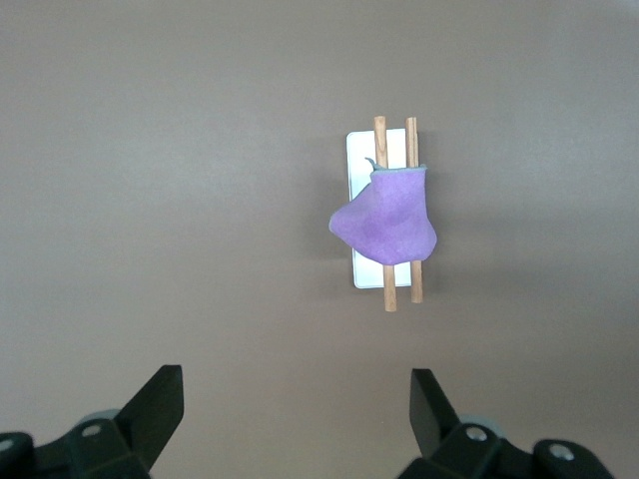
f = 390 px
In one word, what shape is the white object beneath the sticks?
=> Rectangular
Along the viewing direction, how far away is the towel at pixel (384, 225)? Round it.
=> roughly 47cm
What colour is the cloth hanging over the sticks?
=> Purple
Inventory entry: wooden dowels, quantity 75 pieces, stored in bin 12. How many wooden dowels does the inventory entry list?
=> The entry lists 75 pieces.
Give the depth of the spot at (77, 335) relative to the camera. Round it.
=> roughly 65cm
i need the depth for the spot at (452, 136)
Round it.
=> roughly 59cm
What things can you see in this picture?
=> There is a cloth draped over two wooden sticks on a white block, with black gripper fingers at the bottom edge.
